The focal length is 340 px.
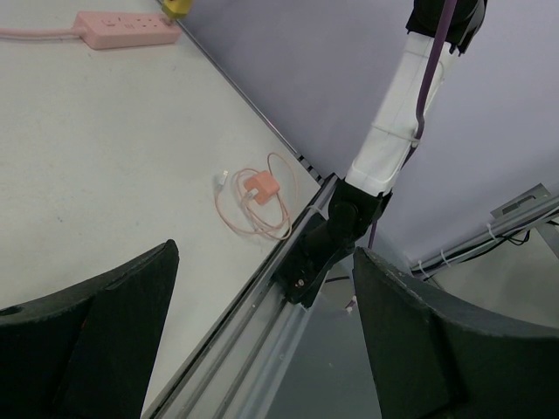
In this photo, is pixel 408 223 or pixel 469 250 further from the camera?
pixel 408 223

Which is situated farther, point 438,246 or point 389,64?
point 438,246

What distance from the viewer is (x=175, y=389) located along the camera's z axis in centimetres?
31.0

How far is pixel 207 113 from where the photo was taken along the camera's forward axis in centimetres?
58.3

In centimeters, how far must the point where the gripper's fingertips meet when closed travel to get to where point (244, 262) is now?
31.1

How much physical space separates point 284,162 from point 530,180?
1.553ft

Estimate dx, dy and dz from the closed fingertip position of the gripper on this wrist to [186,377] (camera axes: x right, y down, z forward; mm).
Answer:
(-81, 140, 173)

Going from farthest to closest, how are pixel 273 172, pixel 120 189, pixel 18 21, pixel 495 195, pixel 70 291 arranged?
pixel 495 195
pixel 273 172
pixel 18 21
pixel 120 189
pixel 70 291

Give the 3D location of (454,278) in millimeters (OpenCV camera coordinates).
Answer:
(457, 174, 880)

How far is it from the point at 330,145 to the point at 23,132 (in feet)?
1.866

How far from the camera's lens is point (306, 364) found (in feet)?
1.394

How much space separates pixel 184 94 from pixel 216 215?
0.239 meters

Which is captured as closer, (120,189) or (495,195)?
(120,189)

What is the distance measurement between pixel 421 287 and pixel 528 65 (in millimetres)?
668

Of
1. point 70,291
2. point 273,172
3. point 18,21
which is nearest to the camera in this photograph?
point 70,291

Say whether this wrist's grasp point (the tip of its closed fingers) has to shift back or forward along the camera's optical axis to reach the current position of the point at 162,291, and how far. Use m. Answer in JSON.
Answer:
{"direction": "back", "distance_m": 0.018}

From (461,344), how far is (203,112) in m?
0.577

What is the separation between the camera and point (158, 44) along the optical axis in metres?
0.594

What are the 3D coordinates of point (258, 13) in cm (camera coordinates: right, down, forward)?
(-4.0, -40.9, 69.9)

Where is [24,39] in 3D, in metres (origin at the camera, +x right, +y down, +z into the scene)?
(-0.306, -0.208, 0.409)

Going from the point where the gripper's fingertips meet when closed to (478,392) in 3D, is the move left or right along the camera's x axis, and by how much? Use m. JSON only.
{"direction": "right", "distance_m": 0.041}

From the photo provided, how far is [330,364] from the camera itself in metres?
0.452

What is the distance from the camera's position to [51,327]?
6.8 cm

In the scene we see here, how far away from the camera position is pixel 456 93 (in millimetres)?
630

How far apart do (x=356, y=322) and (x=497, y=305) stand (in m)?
0.559

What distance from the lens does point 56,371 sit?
0.070 meters

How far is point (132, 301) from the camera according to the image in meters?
0.105
